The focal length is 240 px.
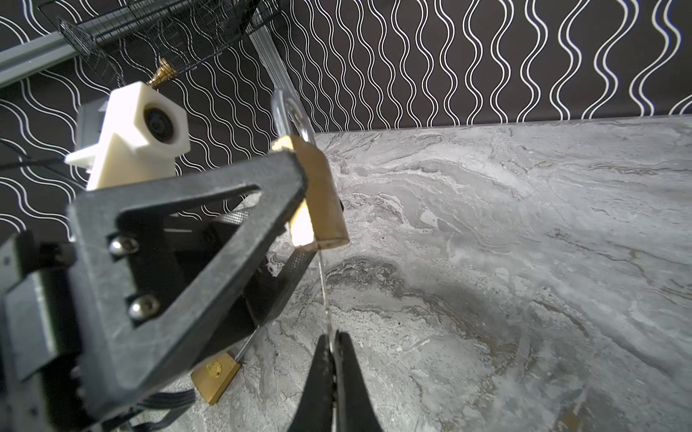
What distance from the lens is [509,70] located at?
397 mm

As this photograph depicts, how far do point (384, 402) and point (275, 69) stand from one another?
0.739m

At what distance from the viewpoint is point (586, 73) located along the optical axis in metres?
0.346

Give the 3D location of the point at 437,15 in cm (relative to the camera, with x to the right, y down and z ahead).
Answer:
(17.8, -31.0, 41.1)

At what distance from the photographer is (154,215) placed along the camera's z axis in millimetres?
88

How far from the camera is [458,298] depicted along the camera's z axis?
0.824 feet

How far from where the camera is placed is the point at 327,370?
0.073 m

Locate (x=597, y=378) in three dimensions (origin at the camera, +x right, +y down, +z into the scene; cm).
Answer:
(19.2, 11.5, 17.6)

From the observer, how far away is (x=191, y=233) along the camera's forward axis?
0.132 metres

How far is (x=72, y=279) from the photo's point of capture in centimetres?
7.8

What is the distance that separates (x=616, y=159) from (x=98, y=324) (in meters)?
0.465

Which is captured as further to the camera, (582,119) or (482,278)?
(582,119)

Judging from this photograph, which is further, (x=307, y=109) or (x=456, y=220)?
(x=307, y=109)

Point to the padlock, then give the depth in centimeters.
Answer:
(322, 194), 9.5 centimeters

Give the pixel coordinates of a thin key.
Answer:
(325,291)

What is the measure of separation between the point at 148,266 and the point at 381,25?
55.5 centimetres

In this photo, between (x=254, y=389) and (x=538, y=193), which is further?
(x=538, y=193)

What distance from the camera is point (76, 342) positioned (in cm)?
7.2

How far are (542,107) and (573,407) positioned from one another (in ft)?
1.338
